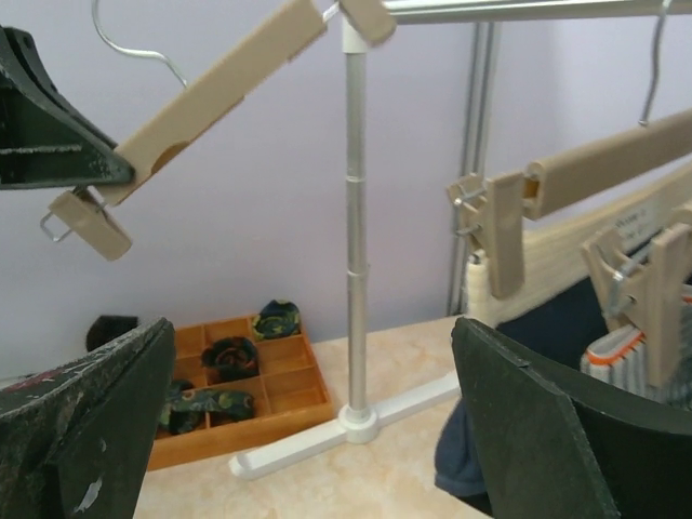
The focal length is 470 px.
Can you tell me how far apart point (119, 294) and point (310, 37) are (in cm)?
63.1

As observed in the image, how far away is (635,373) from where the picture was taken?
0.151 meters

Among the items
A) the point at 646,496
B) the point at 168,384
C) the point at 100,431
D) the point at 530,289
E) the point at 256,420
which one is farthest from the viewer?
the point at 256,420

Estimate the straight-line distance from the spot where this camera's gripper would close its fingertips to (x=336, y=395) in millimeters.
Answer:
627

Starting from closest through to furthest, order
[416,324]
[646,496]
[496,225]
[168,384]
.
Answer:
1. [646,496]
2. [168,384]
3. [496,225]
4. [416,324]

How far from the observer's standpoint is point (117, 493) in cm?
10.3

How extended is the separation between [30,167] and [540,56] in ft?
2.386

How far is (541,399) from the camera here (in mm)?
93

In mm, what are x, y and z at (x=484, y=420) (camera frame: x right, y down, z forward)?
(36, 42, 124)

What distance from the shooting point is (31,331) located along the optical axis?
29.58 inches

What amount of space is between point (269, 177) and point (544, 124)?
463mm

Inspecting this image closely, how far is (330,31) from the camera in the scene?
686 millimetres

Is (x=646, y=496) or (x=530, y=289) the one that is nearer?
(x=646, y=496)

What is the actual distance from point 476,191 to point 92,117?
630mm

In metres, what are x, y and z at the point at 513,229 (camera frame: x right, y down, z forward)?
(0.072, -0.013, 0.206)

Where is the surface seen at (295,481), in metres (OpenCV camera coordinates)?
(-0.066, 0.289, 0.602)

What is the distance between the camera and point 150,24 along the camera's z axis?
61.4cm

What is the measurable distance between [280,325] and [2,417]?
0.759 m

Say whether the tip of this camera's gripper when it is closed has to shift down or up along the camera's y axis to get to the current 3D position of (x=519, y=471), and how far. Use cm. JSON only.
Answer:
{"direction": "down", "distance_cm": 2.5}

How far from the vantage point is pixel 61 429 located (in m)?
0.080

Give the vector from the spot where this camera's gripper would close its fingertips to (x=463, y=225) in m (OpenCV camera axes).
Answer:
(0.062, -0.037, 0.064)

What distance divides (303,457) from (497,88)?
0.650 m

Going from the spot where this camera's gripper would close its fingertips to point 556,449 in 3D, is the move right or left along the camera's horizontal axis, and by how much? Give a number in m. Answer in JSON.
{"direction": "right", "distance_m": 0.048}

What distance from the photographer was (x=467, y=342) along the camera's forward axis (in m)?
0.139

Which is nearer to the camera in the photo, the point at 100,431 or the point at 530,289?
the point at 100,431

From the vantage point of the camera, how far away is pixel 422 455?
63.9 cm

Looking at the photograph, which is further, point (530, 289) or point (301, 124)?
point (301, 124)
